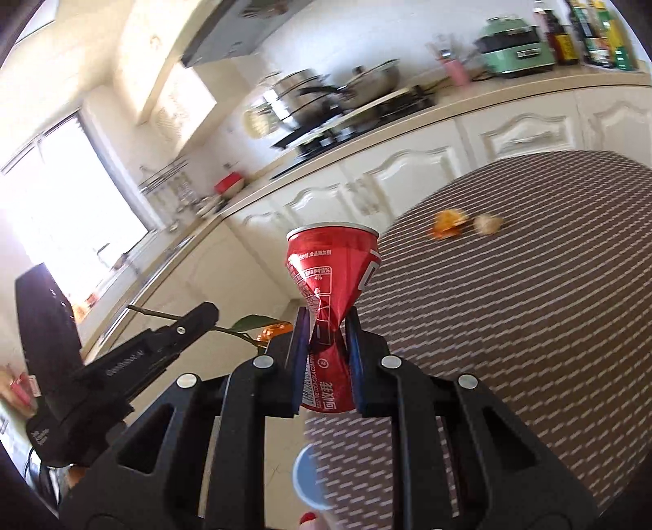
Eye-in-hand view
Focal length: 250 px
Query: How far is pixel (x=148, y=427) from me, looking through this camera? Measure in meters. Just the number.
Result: 0.043
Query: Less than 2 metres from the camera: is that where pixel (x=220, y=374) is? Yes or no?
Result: Yes.
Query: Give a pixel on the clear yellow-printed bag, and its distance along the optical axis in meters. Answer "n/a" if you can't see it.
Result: n/a
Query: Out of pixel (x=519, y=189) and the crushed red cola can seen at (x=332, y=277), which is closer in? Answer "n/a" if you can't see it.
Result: crushed red cola can seen at (x=332, y=277)
